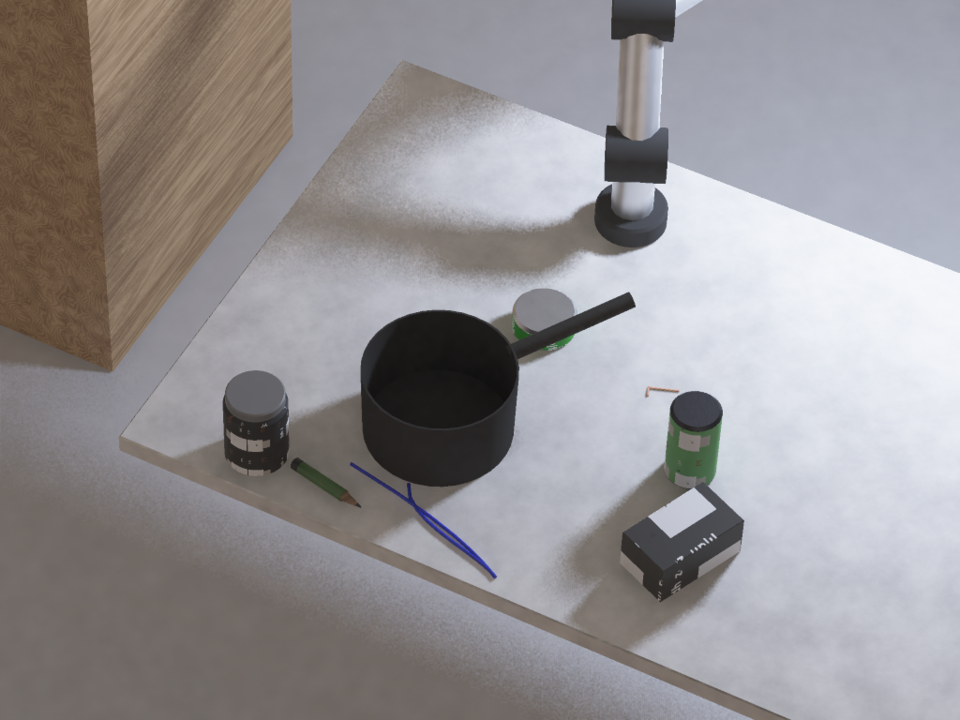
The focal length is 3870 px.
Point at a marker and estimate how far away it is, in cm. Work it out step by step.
Position in the image: (322, 481)
Opposite edges: (292, 461), (360, 507)
Apparent span = √((360 − 292)² + (507 − 461)²) = 82 px
Physical span ≈ 10.9 cm
Depth = focal length × physical span / apparent span = 3870 × 10.9 / 82 = 514.4 cm
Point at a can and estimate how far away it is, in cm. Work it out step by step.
Position in the image: (693, 439)
Opposite edges: (668, 437), (718, 442)
Apparent span = √((718 − 668)² + (442 − 437)²) = 50 px
Physical span ≈ 6.3 cm
Depth = focal length × physical span / apparent span = 3870 × 6.3 / 50 = 487.6 cm
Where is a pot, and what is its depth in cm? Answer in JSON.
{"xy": [450, 391], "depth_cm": 498.4}
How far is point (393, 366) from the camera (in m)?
4.971
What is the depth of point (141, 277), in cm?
589.5
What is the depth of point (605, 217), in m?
5.149
